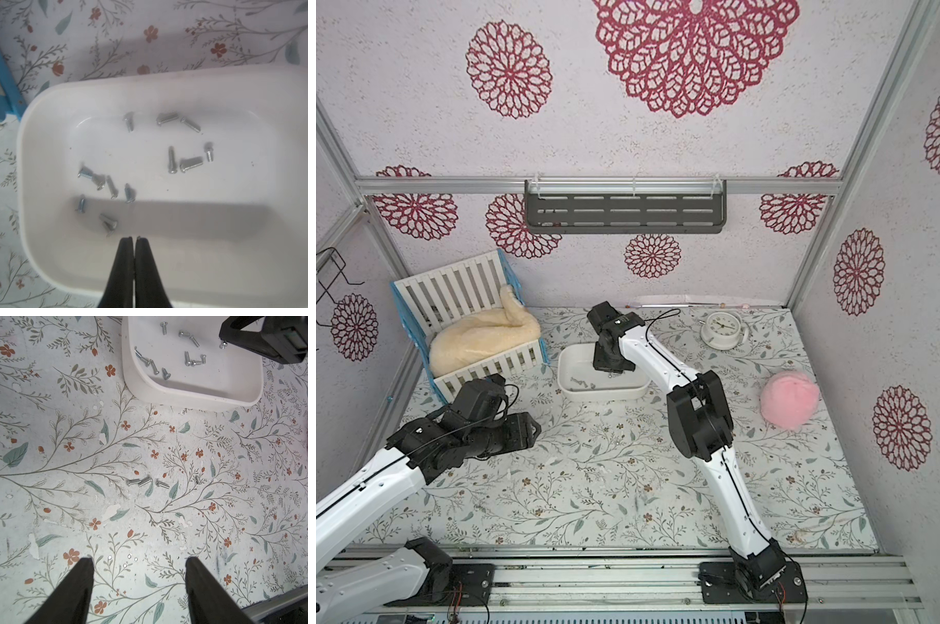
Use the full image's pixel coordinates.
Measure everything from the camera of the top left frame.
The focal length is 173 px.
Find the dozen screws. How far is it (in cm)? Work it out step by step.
Position in the image: (190, 164)
Opposite edges: (179, 166), (203, 162)
Apparent span = sqrt((203 - 179)^2 + (166 - 162)^2) = 24 px
True span: about 2.5 cm
Distance = focal length * true span / apparent span = 173 * 2.5 / 24 = 18.0 cm
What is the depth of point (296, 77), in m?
0.114
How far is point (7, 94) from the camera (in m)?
0.200
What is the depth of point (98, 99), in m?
0.167
